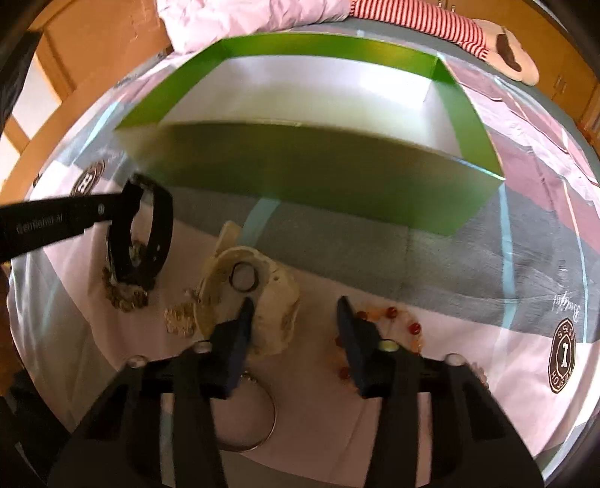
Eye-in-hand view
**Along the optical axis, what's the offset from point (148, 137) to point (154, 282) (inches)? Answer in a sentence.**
Compared with point (148, 137), point (154, 282) is farther from the lens by 0.8 in.

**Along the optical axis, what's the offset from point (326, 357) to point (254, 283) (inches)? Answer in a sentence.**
Compared with point (326, 357), point (254, 283) is farther from the lens by 0.9 in.

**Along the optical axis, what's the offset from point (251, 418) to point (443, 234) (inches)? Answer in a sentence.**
Compared with point (251, 418), point (443, 234) is farther from the lens by 1.5 in.

